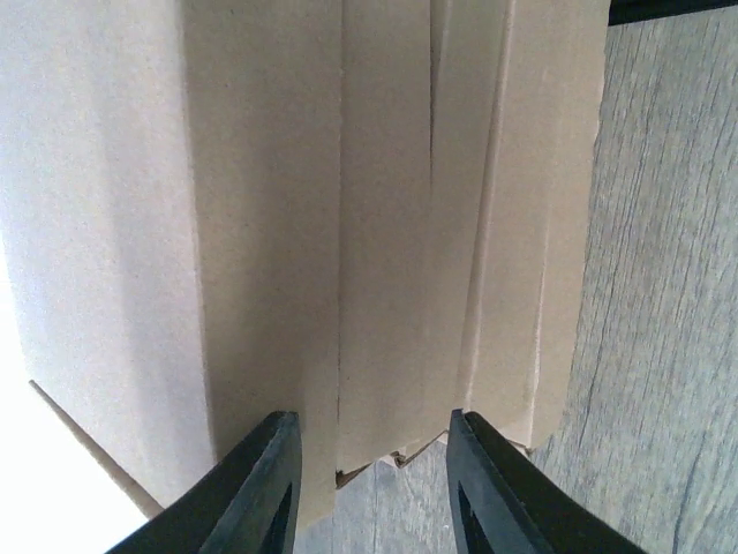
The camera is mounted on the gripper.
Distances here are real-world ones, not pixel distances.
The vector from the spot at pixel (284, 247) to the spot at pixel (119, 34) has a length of 1.8 in.
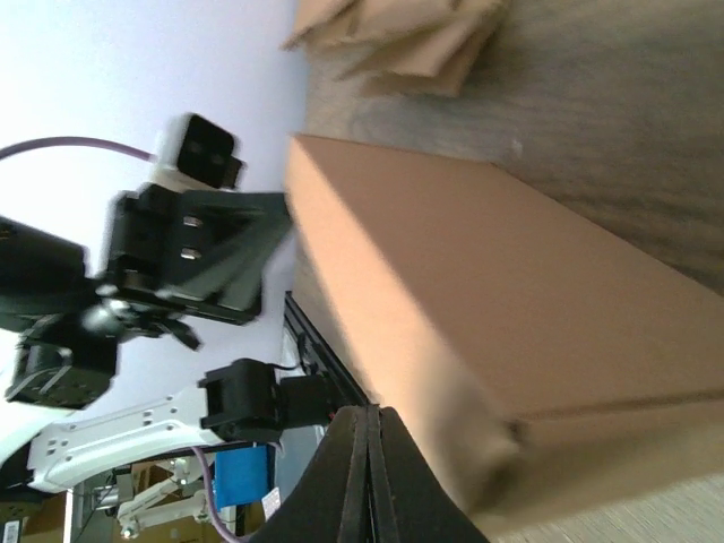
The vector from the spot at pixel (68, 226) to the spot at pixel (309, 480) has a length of 30.4 in.
